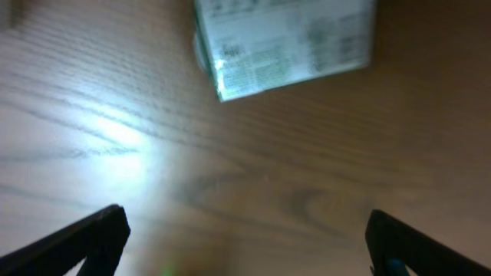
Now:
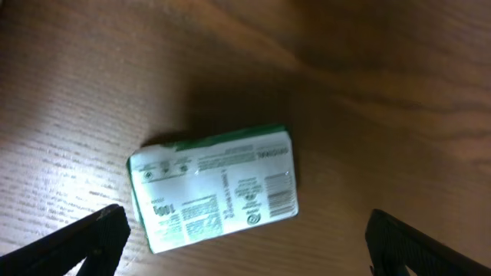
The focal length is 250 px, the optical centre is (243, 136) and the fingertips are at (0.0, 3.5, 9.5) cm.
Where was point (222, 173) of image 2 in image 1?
[296, 10]
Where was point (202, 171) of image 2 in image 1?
[274, 6]
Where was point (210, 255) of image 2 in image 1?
[266, 116]
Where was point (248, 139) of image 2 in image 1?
out of view
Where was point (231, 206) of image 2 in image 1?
[301, 50]
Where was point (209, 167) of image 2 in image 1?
[282, 2]
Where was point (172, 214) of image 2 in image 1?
[242, 55]
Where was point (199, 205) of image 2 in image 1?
[270, 47]
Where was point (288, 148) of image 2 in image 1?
out of view
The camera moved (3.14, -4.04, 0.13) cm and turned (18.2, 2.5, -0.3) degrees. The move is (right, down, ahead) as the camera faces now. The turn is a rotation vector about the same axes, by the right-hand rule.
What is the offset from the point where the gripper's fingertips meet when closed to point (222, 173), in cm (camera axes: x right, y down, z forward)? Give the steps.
In image 1: (296, 10)
Lens distortion: small
With the camera's turn undone = (296, 10) rotated by (-18.2, -2.5, 0.3) degrees = (280, 99)
Shift in y = 99 - 173 = -74 px
Pixels from centre = 99 - 136 = -37 px
Depth = (focal length · move down - pixels from centre · move ahead) / shift = (250 · (-4.04) - (-37) · 0.13) / (-74) = (-1010 - (-4.81)) / (-74) = -1005.19 / (-74) = 13.6 cm
Right of the camera = (x - centre x) · depth / focal length = (222 - 243) · 13.6 / 250 = -1.1 cm
Down from the camera = (y - centre y) · depth / focal length = (173 - 136) · 13.6 / 250 = 2.0 cm
From the fingertips = (right, down, depth) - fingertips = (-1.1, 2.0, 13.6) - (0.0, 3.5, 9.5) = (-1.1, -1.5, 4.1) cm
Between the fingers? no
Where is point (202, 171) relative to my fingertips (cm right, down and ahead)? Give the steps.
In image 1: (274, 6)
Lens distortion: small
With the camera's turn undone = (274, 6) rotated by (-18.2, -2.5, 0.3) degrees = (261, 96)
Shift in y = 96 - 171 = -75 px
Pixels from centre = 96 - 136 = -40 px
Depth = (focal length · move down - pixels from centre · move ahead) / shift = (250 · (-4.04) - (-40) · 0.13) / (-75) = (-1010 - (-5.2)) / (-75) = -1004.8 / (-75) = 13.4 cm
Right of the camera = (x - centre x) · depth / focal length = (202 - 243) · 13.4 / 250 = -2.2 cm
Down from the camera = (y - centre y) · depth / focal length = (171 - 136) · 13.4 / 250 = 1.9 cm
From the fingertips = (right, down, depth) - fingertips = (-2.2, 1.9, 13.4) - (0.0, 3.5, 9.5) = (-2.2, -1.6, 3.9) cm
Between the fingers? no
